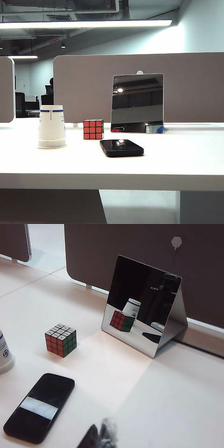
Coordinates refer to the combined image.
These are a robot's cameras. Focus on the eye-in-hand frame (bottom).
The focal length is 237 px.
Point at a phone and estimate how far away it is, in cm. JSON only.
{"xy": [39, 407], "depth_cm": 48.6}
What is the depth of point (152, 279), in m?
0.600
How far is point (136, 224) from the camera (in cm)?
71.9
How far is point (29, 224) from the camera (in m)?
1.552
